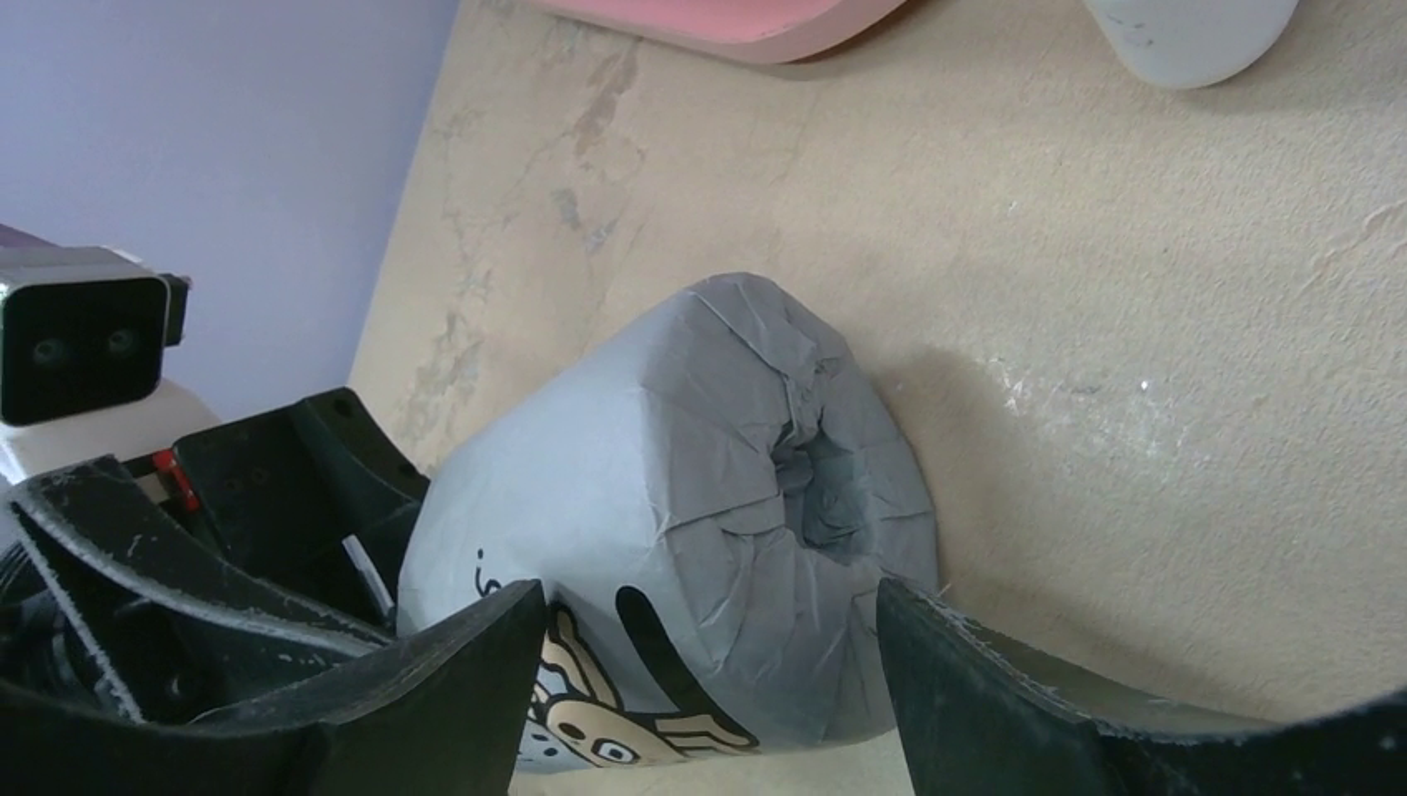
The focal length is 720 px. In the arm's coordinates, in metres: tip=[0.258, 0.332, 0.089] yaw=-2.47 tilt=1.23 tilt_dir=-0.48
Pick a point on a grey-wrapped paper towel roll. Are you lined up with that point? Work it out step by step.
Grey-wrapped paper towel roll: pixel (696, 481)
Where the gripper would land, going straight down: (705, 584)
Offset right in the picture: about 0.011 m
Offset up in the picture: about 0.018 m
Picture right, in the arm's axes = (cos(yaw), sin(yaw)) = (cos(-2.47), sin(-2.47)) = (-0.783, -0.622)
Picture up, in the arm's axes = (-sin(yaw), cos(yaw)) = (0.622, -0.783)
Move = offset right * picture right + offset up * picture up = 0.011 * (-0.783, -0.622) + 0.018 * (0.622, -0.783) = (0.003, -0.021) m
Target = tip + move = (0.258, 0.332) + (0.003, -0.021) = (0.261, 0.311) m
Length of the move = sqrt(0.003^2 + (-0.021)^2) = 0.021 m
Lined up (within 0.02 m)? 0.021 >= 0.02, so no
